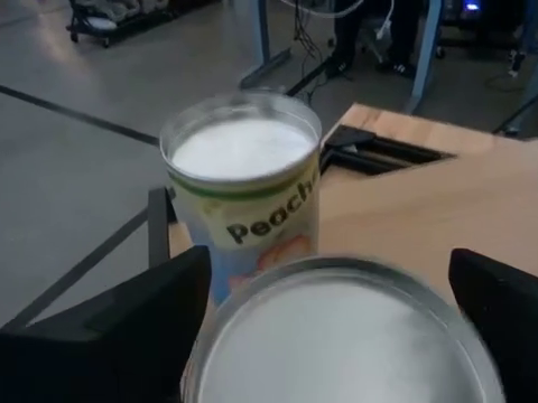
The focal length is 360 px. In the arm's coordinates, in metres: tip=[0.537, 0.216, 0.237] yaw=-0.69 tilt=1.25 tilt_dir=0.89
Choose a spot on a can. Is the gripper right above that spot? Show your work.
Can: at (337, 331)
Spot straight below the gripper: (333, 397)
Offset right in the picture ≈ -0.002 m
Offset up in the picture ≈ -0.028 m, ignoring height (the point only appears above the landing spot because of the viewpoint)
Picture right, in the arm's axes = (cos(yaw), sin(yaw)) = (cos(-0.69), sin(-0.69)) = (0.771, -0.637)
Picture up, in the arm's axes = (-sin(yaw), cos(yaw)) = (0.637, 0.771)
Move = offset right × picture right + offset up × picture up = -0.002 × (0.771, -0.637) + (-0.028) × (0.637, 0.771) = (-0.019, -0.020) m
Goal = tip + move = (0.537, 0.216) + (-0.019, -0.020) = (0.518, 0.196) m
Length of the move = √((-0.019)² + (-0.020)²) = 0.028 m
Lined up (within 0.02 m)? 0.028 ≥ 0.02, so no
